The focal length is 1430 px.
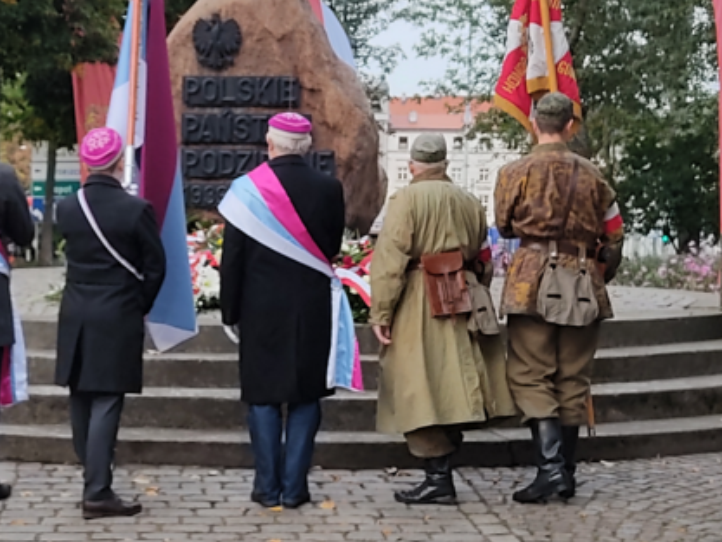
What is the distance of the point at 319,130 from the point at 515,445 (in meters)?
4.08

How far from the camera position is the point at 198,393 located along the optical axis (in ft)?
26.7

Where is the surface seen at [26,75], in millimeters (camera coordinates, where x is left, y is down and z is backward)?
(5554, -3267, -23435)

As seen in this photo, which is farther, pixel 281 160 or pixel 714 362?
pixel 714 362

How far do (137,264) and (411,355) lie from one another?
1360 mm

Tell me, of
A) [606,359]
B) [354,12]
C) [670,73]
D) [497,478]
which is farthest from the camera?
[354,12]

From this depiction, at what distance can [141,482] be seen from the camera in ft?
23.5

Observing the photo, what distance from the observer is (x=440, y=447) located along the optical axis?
6894 millimetres

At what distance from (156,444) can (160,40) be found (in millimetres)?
2358

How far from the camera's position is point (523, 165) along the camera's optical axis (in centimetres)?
704

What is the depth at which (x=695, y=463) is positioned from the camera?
8.16 meters

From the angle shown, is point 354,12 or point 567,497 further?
point 354,12

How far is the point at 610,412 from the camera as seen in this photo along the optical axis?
28.5 ft

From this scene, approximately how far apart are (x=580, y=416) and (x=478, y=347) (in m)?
0.59

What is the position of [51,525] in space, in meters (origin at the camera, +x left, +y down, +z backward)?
(1.35, 1.12, -6.17)

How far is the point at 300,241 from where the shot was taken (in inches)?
264

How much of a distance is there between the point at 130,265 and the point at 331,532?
1.48 metres

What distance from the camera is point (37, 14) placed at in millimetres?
20829

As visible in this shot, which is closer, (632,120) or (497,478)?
(497,478)

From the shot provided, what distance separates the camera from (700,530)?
6447 millimetres

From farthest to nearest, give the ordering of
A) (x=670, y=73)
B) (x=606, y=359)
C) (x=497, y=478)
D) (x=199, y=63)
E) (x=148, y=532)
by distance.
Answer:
1. (x=670, y=73)
2. (x=199, y=63)
3. (x=606, y=359)
4. (x=497, y=478)
5. (x=148, y=532)

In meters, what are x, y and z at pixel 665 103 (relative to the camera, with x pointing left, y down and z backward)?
(-5.37, -2.98, -26.18)

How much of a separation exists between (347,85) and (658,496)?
512cm
